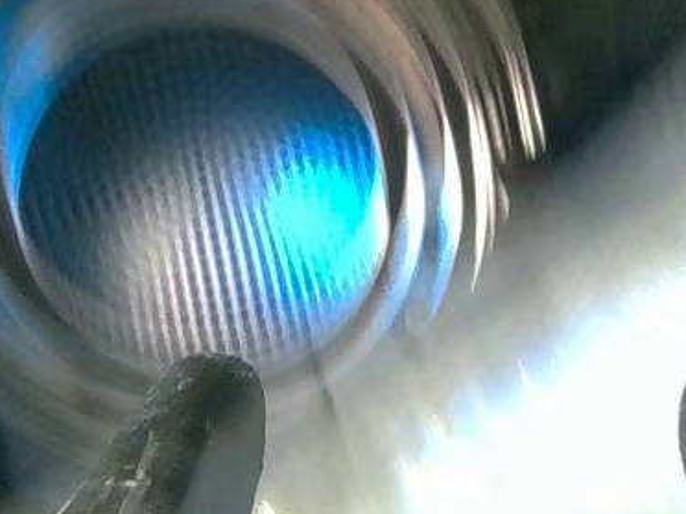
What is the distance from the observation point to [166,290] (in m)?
0.66

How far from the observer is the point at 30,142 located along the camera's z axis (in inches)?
25.36

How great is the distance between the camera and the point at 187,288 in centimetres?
65.7

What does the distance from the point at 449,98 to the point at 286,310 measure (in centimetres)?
22.8

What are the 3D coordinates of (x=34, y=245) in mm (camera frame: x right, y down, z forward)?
(-254, -8, 644)

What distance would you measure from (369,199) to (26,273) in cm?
29.4

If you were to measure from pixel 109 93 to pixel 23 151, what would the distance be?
0.09 meters

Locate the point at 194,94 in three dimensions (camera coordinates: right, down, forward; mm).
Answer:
(-126, -138, 669)

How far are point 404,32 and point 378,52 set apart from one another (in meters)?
0.03

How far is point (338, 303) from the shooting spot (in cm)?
65.2

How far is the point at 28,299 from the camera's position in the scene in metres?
0.64

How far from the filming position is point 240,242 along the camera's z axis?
0.66m

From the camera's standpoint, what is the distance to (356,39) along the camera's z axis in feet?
2.19

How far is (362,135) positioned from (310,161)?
5.0 cm

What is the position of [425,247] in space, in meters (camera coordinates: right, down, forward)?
(0.070, -0.007, 0.639)

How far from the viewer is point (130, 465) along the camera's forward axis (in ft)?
0.22

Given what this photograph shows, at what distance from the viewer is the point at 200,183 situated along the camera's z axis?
665 millimetres
